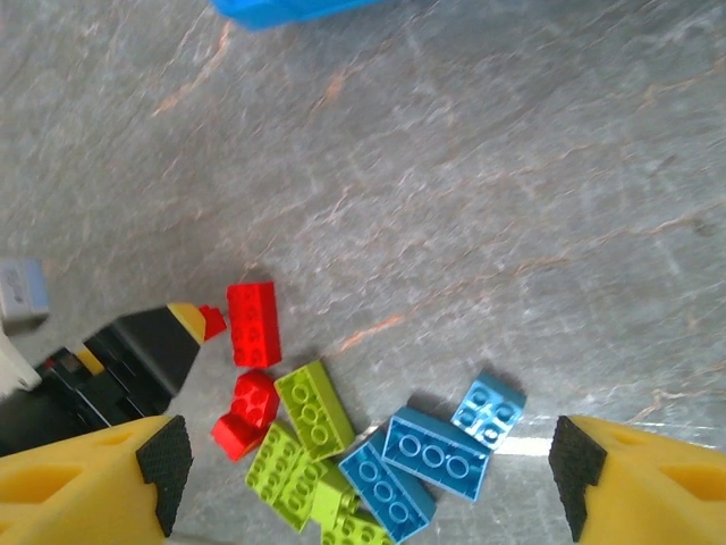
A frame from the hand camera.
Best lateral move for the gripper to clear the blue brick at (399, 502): left.
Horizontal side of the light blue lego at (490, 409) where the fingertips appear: left
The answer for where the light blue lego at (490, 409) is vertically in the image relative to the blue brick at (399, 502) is up.
